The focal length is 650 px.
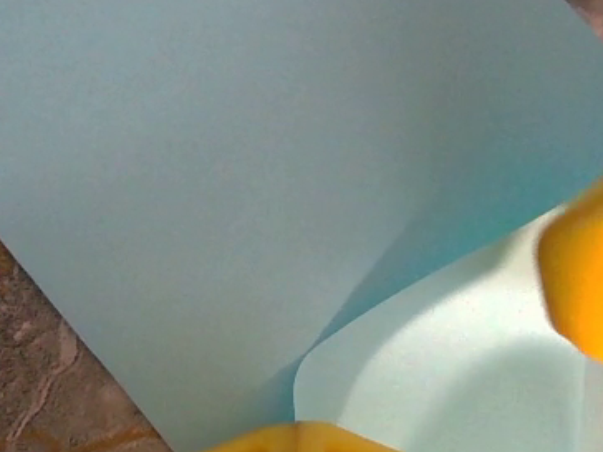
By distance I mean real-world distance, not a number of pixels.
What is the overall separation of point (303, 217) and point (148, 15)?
38 mm

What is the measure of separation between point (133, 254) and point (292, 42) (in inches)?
1.61

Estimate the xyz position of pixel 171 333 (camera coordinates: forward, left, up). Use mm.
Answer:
(91, 18, -15)

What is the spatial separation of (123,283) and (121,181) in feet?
0.05

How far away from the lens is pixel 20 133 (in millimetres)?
85

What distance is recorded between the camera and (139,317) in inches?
3.52

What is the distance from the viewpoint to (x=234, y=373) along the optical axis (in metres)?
0.09

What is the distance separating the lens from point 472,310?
0.353 feet

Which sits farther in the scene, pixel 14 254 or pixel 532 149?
pixel 532 149

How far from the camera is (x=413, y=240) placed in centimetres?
10.6

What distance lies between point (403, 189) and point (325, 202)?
0.047 ft

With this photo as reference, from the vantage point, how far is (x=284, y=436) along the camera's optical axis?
8.5cm

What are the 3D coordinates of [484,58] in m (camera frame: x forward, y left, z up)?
(0.115, -0.032, 0.030)

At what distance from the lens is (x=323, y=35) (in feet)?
0.34

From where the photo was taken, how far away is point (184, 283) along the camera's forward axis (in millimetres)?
92

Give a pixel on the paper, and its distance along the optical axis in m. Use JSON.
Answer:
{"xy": [192, 67], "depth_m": 0.095}

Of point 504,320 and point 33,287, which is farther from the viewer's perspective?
point 504,320
